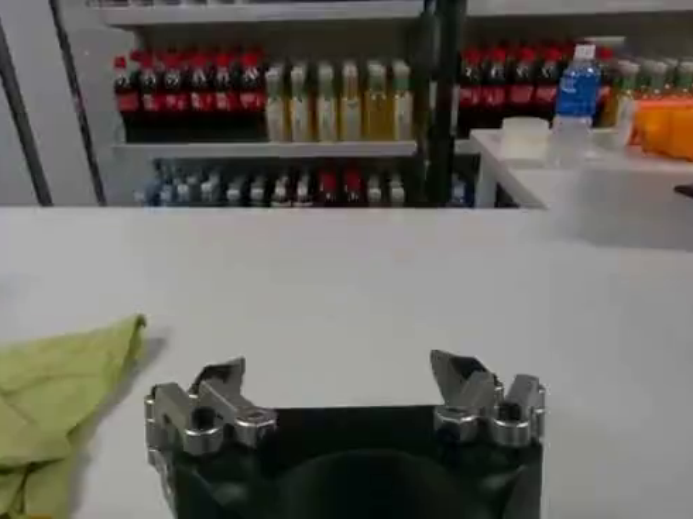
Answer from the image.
Prompt: Which of the surface at [33, 367] and the surface at [657, 447] is the camera farther from?
Response: the surface at [33, 367]

Prompt: Camera distance of the surface at [100, 33] in cm?
Response: 173.5cm

Prompt: Measure the surface at [100, 33] to the surface at [455, 289], straight line. Use cm.
Response: 185.5cm

Prompt: which of the surface at [332, 398] and the surface at [55, 480] does the camera see from farther away
Response: the surface at [332, 398]

Prompt: which one closer to camera, the surface at [455, 289] or the surface at [621, 440]?
Response: the surface at [621, 440]

Prompt: The surface at [621, 440] is how far from the surface at [657, 447] in cm?
Response: 2.0cm

